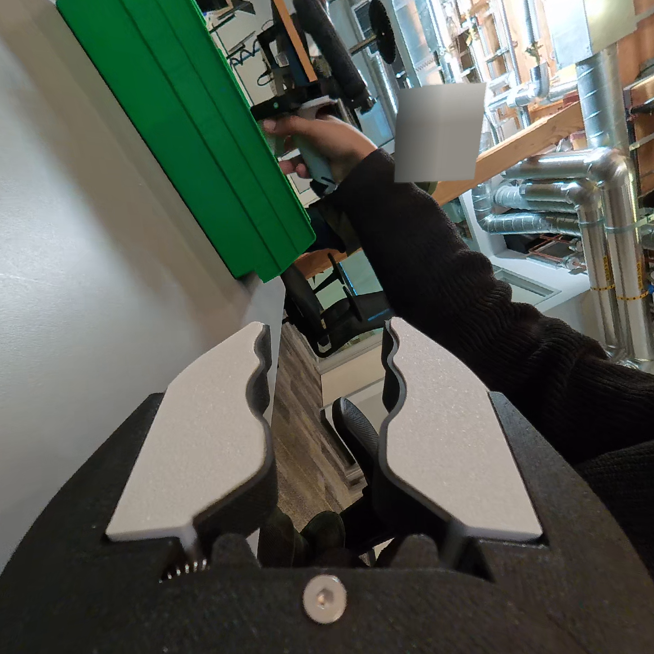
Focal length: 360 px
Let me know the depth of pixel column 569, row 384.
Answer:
roughly 40.4 cm
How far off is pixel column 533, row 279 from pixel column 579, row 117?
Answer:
roughly 135.6 cm
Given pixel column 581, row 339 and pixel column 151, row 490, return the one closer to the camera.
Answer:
pixel column 151, row 490
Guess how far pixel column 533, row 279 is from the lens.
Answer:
roughly 355.8 cm
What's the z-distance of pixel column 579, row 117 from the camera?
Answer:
roughly 274.0 cm
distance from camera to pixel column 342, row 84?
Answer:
roughly 43.5 cm
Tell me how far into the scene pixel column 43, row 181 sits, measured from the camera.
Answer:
roughly 18.8 cm
